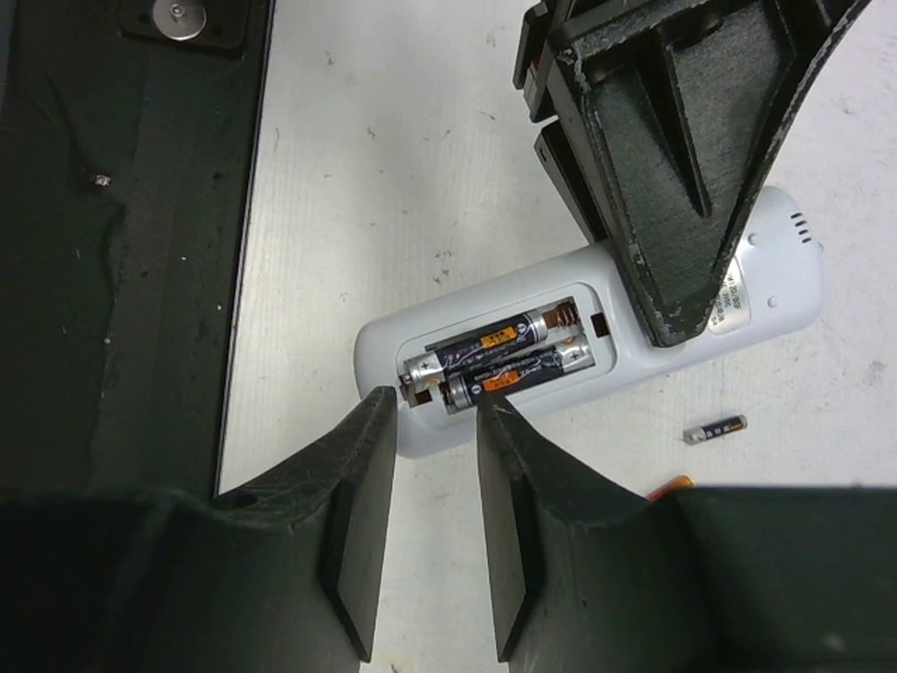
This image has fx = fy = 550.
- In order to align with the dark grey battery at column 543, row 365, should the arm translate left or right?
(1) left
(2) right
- 2
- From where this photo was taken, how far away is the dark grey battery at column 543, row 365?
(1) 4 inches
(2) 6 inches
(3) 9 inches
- 2
